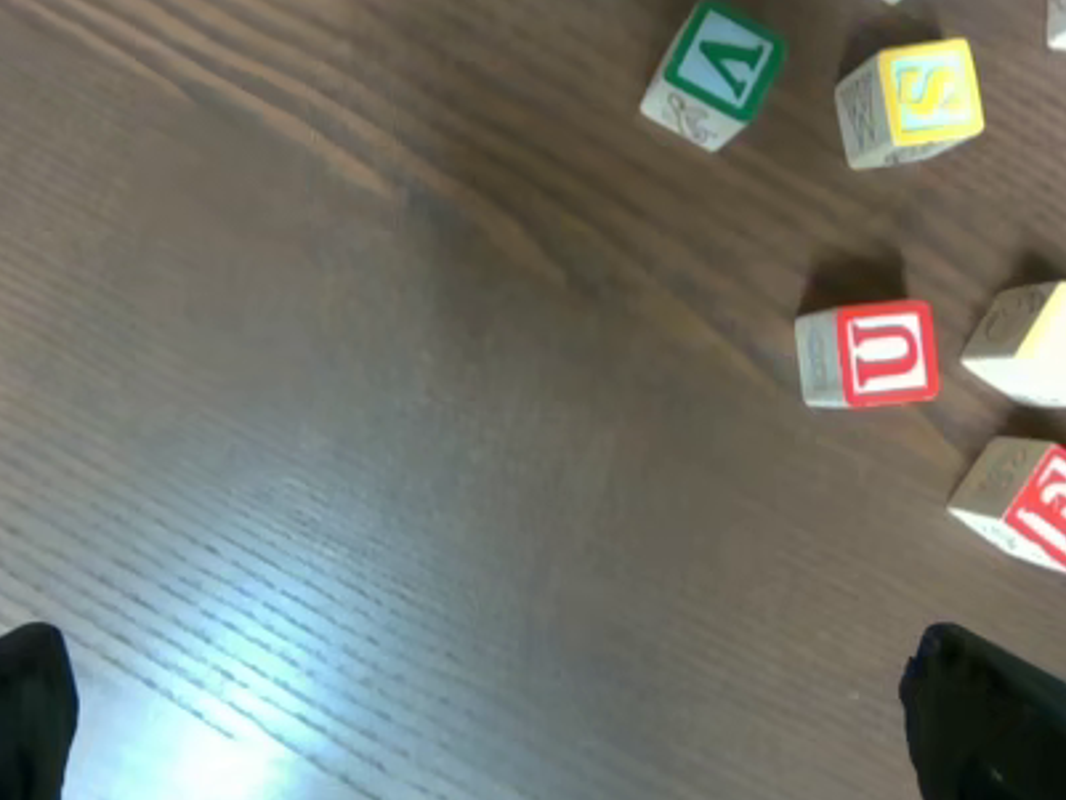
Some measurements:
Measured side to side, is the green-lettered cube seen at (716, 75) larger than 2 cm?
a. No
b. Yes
b. Yes
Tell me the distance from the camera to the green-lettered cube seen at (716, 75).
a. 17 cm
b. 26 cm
b. 26 cm
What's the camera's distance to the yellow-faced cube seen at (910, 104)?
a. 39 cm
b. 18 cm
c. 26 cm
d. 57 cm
c. 26 cm
